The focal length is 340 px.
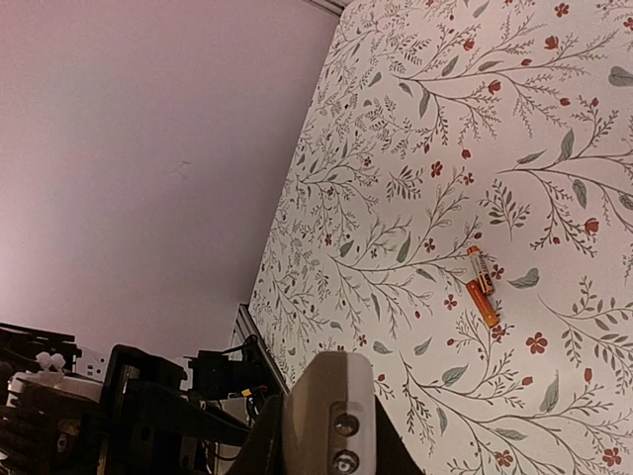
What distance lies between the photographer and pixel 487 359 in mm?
238

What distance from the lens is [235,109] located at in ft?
2.127

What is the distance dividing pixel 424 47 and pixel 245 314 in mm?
635

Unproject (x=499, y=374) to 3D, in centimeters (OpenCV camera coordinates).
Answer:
(14.3, 10.8, 22.4)

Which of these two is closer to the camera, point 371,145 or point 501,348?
point 501,348

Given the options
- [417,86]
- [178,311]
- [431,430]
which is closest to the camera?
[431,430]

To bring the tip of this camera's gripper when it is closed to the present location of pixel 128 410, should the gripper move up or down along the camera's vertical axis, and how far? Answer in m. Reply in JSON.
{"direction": "down", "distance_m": 0.032}

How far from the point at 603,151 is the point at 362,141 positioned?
0.324 metres

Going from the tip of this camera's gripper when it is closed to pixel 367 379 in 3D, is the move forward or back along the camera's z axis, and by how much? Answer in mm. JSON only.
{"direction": "back", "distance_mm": 22}

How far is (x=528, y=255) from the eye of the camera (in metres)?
0.225

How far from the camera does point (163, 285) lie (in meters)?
0.694

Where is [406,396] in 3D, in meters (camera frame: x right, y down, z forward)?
(0.088, 0.159, 0.303)

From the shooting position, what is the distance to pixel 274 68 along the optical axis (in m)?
0.654

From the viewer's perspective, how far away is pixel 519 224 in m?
0.237

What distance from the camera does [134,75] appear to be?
53.9 cm

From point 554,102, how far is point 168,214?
2.205 feet

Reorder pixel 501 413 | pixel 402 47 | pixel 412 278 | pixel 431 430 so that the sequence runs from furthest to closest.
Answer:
pixel 402 47, pixel 412 278, pixel 431 430, pixel 501 413

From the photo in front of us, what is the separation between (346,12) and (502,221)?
57.3 cm

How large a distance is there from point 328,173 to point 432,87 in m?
0.225

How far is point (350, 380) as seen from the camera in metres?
0.070

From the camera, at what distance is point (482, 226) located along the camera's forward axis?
270 millimetres

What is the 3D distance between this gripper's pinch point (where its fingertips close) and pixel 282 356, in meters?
0.483

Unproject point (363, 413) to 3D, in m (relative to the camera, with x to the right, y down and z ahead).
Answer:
(0.010, 0.038, 0.066)

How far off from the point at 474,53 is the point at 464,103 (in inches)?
2.43

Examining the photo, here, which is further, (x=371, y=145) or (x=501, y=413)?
(x=371, y=145)

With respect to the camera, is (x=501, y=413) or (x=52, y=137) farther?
(x=52, y=137)

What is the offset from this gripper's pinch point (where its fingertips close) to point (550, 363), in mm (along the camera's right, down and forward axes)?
(165, 38, 97)
